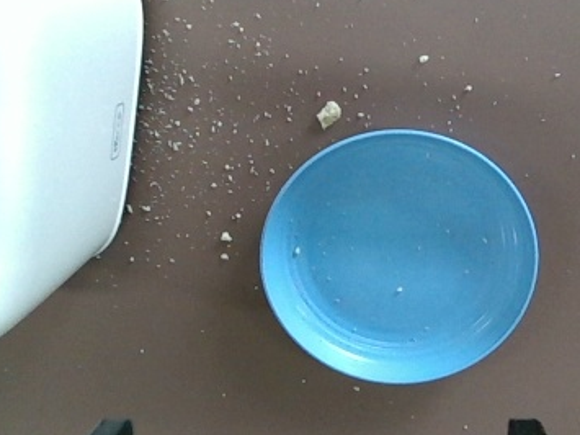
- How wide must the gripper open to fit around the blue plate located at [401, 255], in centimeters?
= 19.6
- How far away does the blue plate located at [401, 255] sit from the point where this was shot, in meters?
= 0.467
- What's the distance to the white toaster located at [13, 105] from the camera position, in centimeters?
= 28.8
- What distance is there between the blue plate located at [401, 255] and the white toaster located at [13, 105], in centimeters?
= 27.4
